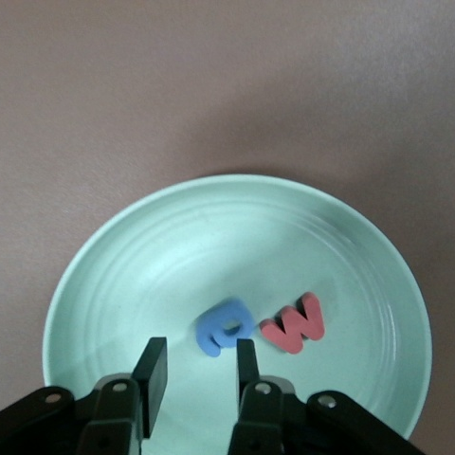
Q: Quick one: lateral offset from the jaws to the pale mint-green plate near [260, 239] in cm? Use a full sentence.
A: The lateral move that lines the hand up with the pale mint-green plate near [260, 239] is 3.0 centimeters right.
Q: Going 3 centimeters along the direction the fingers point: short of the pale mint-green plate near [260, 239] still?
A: Yes.
